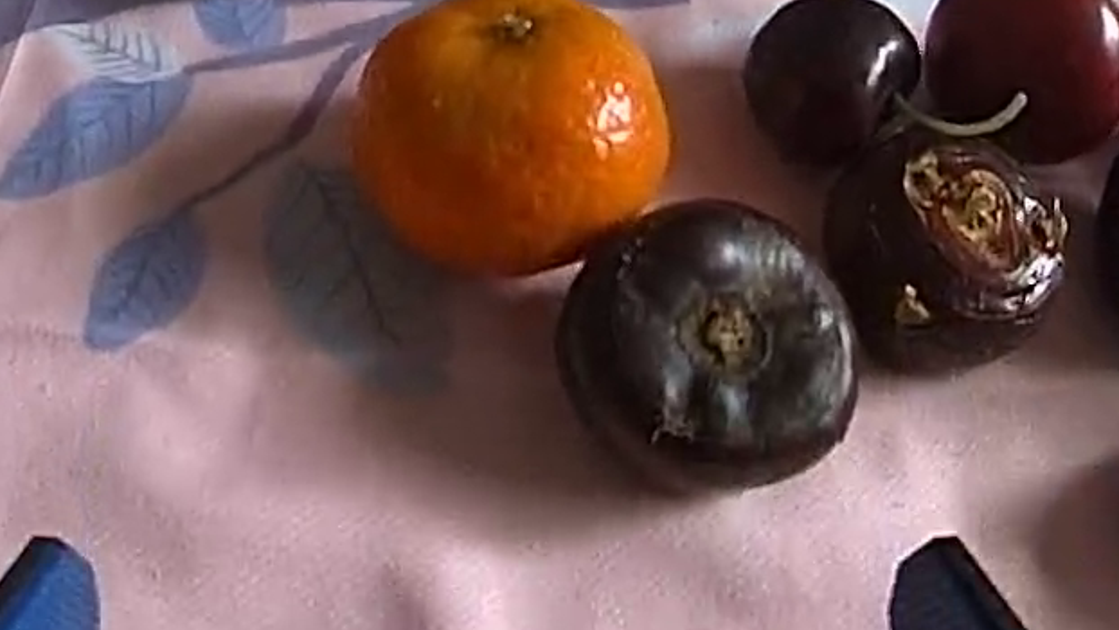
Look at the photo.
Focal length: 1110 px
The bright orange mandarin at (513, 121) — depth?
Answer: About 14.6 cm
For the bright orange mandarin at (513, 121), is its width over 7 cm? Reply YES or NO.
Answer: NO
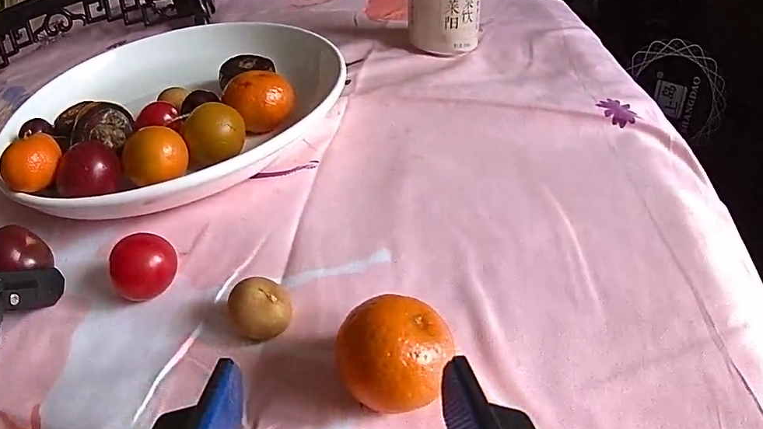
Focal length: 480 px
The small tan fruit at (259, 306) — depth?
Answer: About 17.9 cm
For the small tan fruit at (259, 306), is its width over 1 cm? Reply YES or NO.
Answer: YES
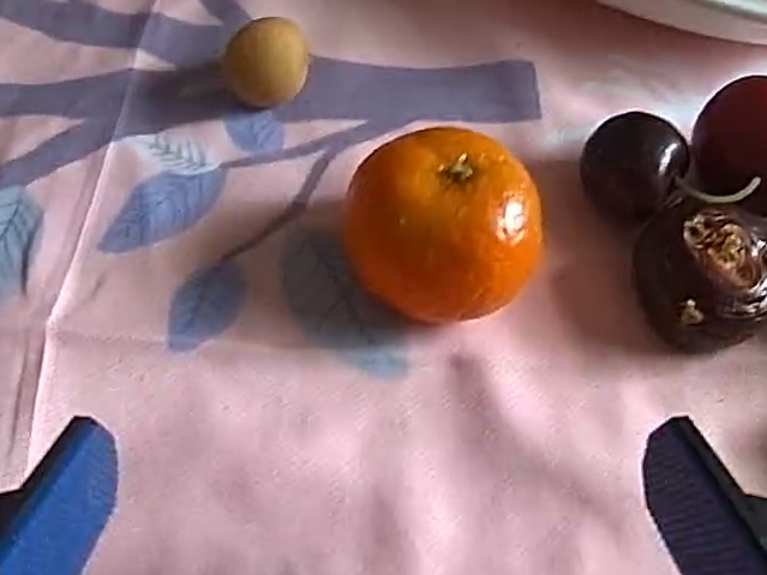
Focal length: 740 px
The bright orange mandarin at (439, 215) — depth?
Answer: About 15.5 cm
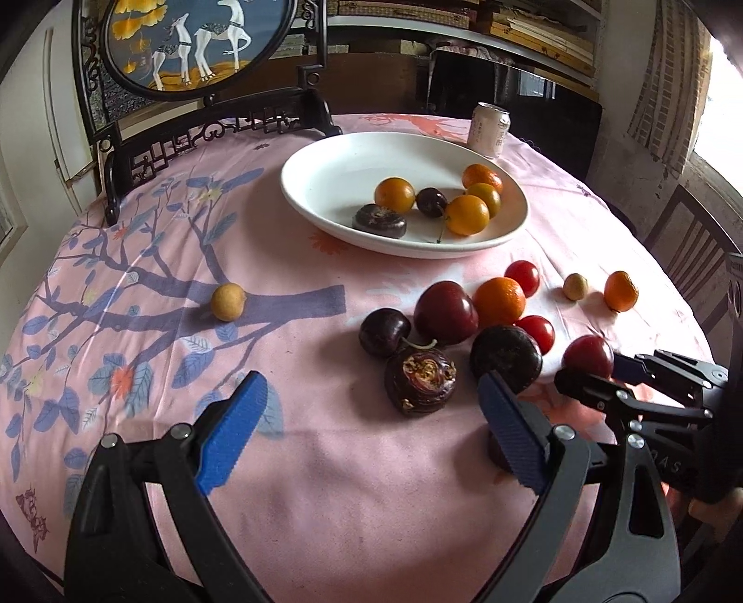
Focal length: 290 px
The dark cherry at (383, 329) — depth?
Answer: About 15.7 cm
